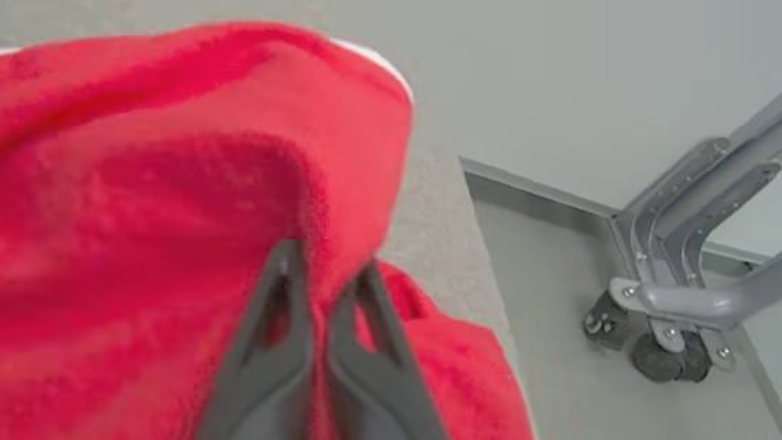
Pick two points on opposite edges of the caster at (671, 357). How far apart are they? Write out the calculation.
Actual size ~ 10.7 cm
Edge pixels: (629, 357), (709, 357)
Apparent size = 709 - 629 = 80 px
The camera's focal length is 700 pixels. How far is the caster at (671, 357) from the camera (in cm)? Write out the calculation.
Distance from the camera = focal length * actual size / apparent size = 700 * 10.7 / 80 = 93.6 cm
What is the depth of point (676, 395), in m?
0.89
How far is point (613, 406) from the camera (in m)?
0.83
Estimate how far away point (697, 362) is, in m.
0.88
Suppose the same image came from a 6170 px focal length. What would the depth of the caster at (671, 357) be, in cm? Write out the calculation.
Distance from the camera = focal length * actual size / apparent size = 6170 * 10.7 / 80 = 825.2 cm
